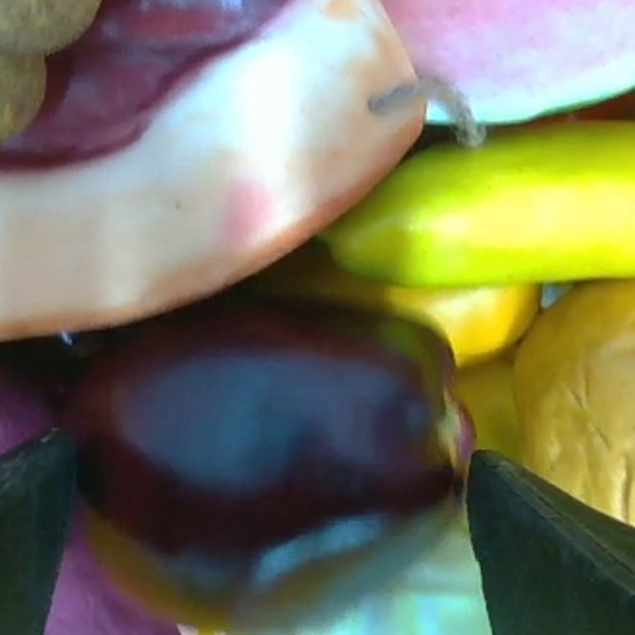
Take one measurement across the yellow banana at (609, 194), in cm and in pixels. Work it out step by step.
Real span: about 3.4 cm
Edges: (601, 277), (616, 122)
Apparent span = sqrt((616 - 601)^2 + (277 - 122)^2) = 156 px
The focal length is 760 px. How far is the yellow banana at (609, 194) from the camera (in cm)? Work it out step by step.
Depth = focal length * real span / apparent span = 760 * 3.4 / 156 = 16.6 cm
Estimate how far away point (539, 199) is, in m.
0.153
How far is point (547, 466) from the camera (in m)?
0.186
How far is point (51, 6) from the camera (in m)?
0.100
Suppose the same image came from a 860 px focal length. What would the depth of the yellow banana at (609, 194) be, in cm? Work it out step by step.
Depth = focal length * real span / apparent span = 860 * 3.4 / 156 = 18.7 cm
